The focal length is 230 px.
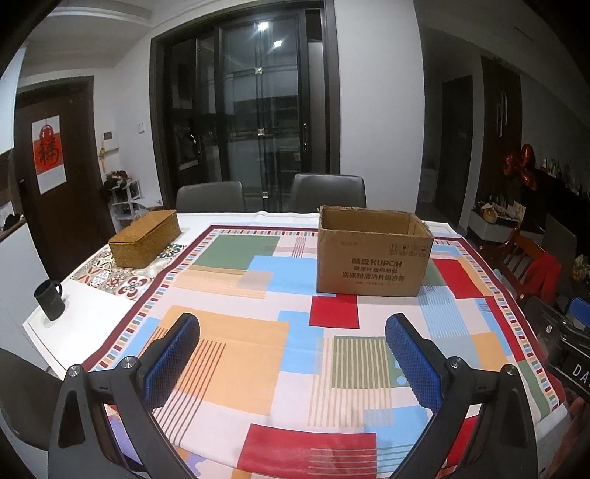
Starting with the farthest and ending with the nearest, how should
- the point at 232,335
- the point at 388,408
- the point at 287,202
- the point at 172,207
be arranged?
the point at 172,207, the point at 287,202, the point at 232,335, the point at 388,408

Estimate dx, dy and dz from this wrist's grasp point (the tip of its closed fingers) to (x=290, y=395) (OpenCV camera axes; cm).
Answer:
(-0.3, 18.0, 15.7)

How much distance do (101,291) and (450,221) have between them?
3.607 m

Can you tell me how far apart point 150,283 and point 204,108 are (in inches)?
64.25

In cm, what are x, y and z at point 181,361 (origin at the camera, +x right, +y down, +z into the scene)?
(-5.1, 5.1, 8.7)

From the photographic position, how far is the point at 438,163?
2908mm

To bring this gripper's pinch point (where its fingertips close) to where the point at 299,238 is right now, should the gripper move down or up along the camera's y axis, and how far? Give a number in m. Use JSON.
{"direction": "up", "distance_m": 0.074}

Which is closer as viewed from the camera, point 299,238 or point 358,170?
point 299,238

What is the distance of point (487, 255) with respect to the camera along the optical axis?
71.8 centimetres

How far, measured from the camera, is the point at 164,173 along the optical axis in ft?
5.734

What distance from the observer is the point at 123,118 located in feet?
4.785

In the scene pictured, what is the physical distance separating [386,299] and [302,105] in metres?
1.458

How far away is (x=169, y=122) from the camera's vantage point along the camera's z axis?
162.6 cm

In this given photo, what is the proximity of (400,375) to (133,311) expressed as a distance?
573 millimetres

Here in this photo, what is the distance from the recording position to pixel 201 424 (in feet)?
0.772

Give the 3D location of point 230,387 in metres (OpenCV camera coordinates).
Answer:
(-0.096, 0.212, 0.297)

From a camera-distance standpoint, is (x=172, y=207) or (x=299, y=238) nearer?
(x=299, y=238)

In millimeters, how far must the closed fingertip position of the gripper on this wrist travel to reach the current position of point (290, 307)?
335

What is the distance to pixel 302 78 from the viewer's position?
125.7cm

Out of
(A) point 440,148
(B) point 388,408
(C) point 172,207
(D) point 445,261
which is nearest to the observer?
(B) point 388,408

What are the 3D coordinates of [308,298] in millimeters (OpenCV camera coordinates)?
(35, 101, 475)

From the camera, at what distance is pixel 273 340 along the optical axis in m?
0.383

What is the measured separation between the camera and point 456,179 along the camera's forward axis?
245.5 cm

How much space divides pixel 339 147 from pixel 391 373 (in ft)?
4.659

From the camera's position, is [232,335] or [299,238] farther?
[299,238]

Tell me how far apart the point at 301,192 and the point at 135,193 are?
5.668 ft

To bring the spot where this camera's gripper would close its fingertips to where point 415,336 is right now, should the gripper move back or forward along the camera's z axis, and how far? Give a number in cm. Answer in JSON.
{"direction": "back", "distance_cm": 4.5}
